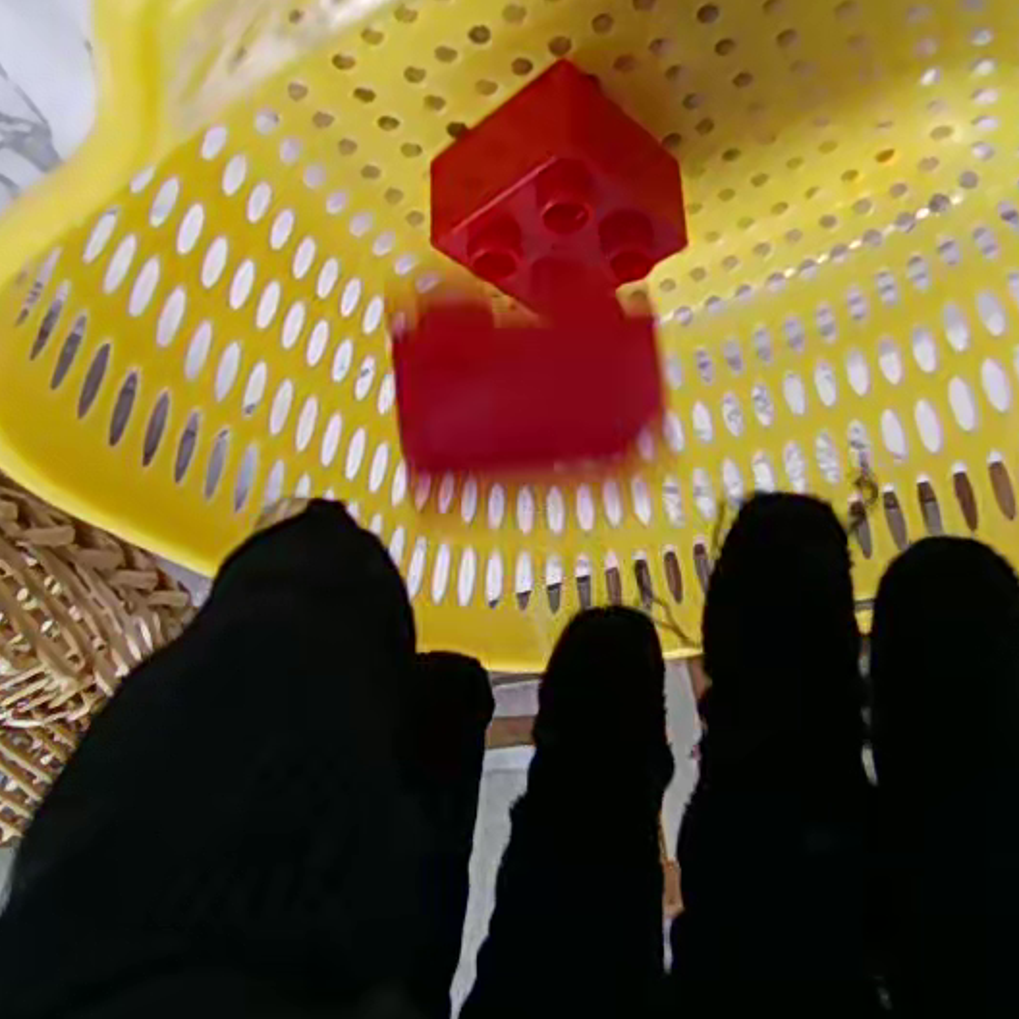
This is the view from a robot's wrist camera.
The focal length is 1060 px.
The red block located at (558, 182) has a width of 3.7 centimeters.
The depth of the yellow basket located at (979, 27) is 16.3 centimeters.
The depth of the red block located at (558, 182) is 16.4 centimeters.
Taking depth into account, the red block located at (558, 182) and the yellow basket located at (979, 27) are 7.0 centimeters apart.
